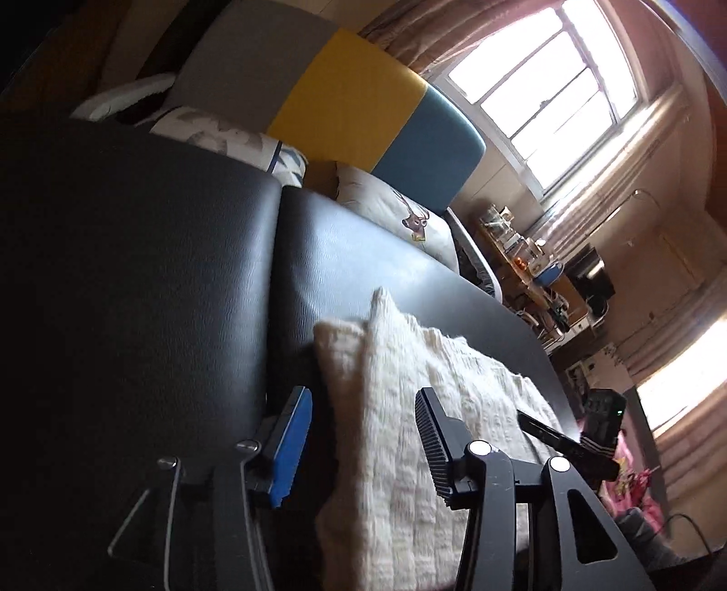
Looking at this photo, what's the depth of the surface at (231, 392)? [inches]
approx. 6.3 in

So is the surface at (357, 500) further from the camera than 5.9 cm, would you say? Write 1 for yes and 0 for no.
1

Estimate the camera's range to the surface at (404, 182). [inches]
approx. 35.8 in

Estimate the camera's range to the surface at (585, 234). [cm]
approx. 136.6 cm

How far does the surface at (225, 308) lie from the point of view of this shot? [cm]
approx. 19.1 cm

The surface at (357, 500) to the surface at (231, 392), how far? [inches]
approx. 4.0 in

